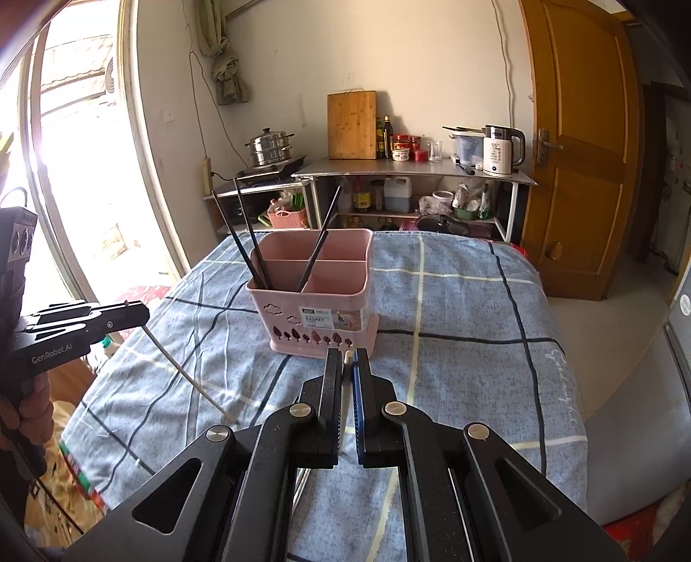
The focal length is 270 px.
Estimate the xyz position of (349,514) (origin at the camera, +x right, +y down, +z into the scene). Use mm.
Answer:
(5, 209, 183)

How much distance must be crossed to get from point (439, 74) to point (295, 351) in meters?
1.631

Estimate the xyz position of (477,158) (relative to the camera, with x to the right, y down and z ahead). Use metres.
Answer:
(0.699, -0.686, 1.139)

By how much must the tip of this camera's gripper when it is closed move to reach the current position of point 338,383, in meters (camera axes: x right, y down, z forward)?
(-0.003, -0.002, -0.035)

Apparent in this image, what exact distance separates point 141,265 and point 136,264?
19.6 centimetres

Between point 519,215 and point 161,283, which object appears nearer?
point 519,215

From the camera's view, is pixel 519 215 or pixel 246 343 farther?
pixel 519 215

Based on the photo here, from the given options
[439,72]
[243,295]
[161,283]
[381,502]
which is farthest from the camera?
[161,283]

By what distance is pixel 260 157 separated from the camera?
136.3 cm

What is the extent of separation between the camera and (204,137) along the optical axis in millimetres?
1300

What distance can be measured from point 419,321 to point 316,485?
0.855 feet

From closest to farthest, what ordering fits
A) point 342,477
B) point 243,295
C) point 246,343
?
1. point 342,477
2. point 246,343
3. point 243,295

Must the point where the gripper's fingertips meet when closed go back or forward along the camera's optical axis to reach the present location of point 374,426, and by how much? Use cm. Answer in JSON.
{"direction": "back", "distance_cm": 6.1}

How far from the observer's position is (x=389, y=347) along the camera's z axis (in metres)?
0.349

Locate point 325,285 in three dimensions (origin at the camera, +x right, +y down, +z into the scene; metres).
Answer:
(-0.022, -0.005, 0.329)

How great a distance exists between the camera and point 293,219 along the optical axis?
140.6cm

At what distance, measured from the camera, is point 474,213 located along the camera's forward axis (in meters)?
1.376

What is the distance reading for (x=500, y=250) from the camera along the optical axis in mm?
497

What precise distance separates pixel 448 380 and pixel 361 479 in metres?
0.154

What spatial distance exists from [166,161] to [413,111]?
4.748 ft

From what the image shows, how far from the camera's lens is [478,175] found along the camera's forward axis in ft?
3.260

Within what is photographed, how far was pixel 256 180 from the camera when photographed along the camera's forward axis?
133.6 cm

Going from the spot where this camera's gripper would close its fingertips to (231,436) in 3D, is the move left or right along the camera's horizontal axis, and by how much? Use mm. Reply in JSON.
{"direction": "left", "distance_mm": 32}

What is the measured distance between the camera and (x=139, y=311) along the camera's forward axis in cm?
16.4

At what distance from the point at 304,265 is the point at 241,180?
4.353ft

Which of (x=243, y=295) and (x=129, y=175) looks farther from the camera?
(x=129, y=175)

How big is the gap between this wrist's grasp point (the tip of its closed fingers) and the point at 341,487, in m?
0.173
